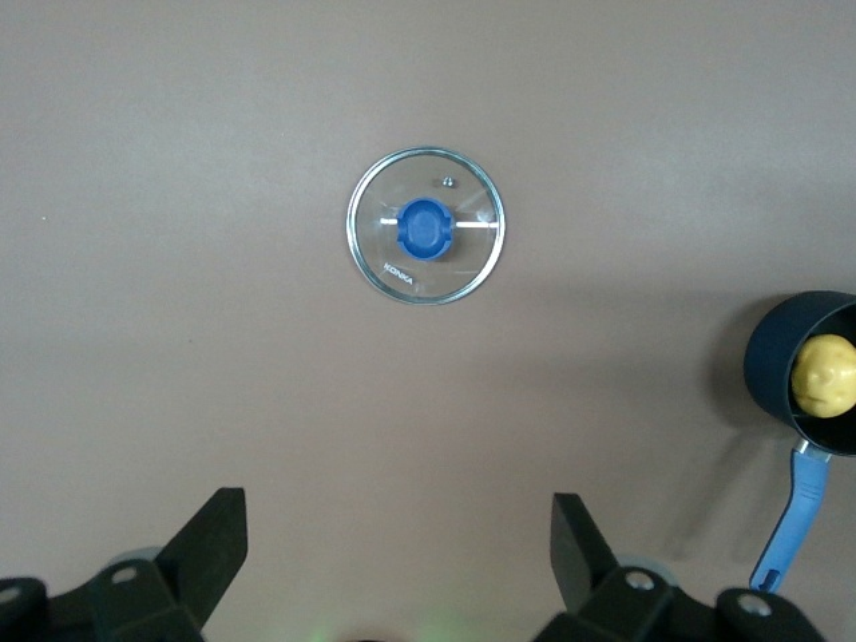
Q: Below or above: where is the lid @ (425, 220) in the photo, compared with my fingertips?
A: above
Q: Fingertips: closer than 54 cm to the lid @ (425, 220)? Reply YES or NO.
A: YES
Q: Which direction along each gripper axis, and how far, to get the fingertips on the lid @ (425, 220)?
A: right 0.3 cm, up 13.7 cm, forward 36.4 cm
